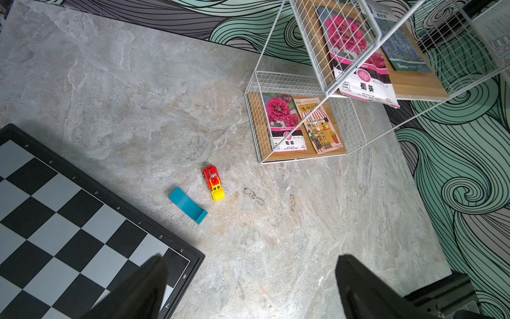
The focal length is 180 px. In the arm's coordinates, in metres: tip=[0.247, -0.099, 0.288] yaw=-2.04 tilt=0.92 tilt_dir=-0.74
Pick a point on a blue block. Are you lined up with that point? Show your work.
Blue block: at (192, 209)
Spot straight below the gripper: (201, 250)
Gap right in the picture ≈ -0.027 m
Gap up in the picture ≈ 0.069 m
Picture right, in the arm's axes = (cos(yaw), sin(yaw)) = (cos(-2.04), sin(-2.04)) = (-0.452, -0.892)
Picture up, in the arm's axes = (-sin(yaw), cos(yaw)) = (0.892, -0.452)
Move = gap right × picture right + gap up × picture up = -0.027 × (-0.452, -0.892) + 0.069 × (0.892, -0.452) = (0.074, -0.007) m
Goal = tip + move = (0.247, -0.099) + (0.074, -0.007) = (0.321, -0.106) m
Length of the move = √(0.074² + (-0.007)²) = 0.074 m
Lined up (within 0.02 m)? 0.074 ≥ 0.02, so no
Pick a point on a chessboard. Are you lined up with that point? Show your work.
Chessboard: at (77, 238)
Spot straight below the gripper: (201, 250)
Gap right in the picture ≈ -0.183 m
Gap up in the picture ≈ 0.017 m
Picture right, in the arm's axes = (cos(yaw), sin(yaw)) = (cos(-2.04), sin(-2.04)) = (-0.452, -0.892)
Picture up, in the arm's axes = (-sin(yaw), cos(yaw)) = (0.892, -0.452)
Move = gap right × picture right + gap up × picture up = -0.183 × (-0.452, -0.892) + 0.017 × (0.892, -0.452) = (0.098, 0.156) m
Goal = tip + move = (0.247, -0.099) + (0.098, 0.156) = (0.345, 0.057) m
Length of the move = √(0.098² + 0.156²) = 0.184 m
Lined up (within 0.02 m)? 0.184 ≥ 0.02, so no
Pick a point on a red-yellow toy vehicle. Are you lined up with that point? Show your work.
Red-yellow toy vehicle: at (209, 173)
Spot straight below the gripper: (201, 250)
Gap right in the picture ≈ -0.001 m
Gap up in the picture ≈ 0.136 m
Picture right, in the arm's axes = (cos(yaw), sin(yaw)) = (cos(-2.04), sin(-2.04)) = (-0.452, -0.892)
Picture up, in the arm's axes = (-sin(yaw), cos(yaw)) = (0.892, -0.452)
Move = gap right × picture right + gap up × picture up = -0.001 × (-0.452, -0.892) + 0.136 × (0.892, -0.452) = (0.122, -0.061) m
Goal = tip + move = (0.247, -0.099) + (0.122, -0.061) = (0.369, -0.160) m
Length of the move = √(0.122² + (-0.061)²) = 0.136 m
Lined up (within 0.02 m)? 0.136 ≥ 0.02, so no
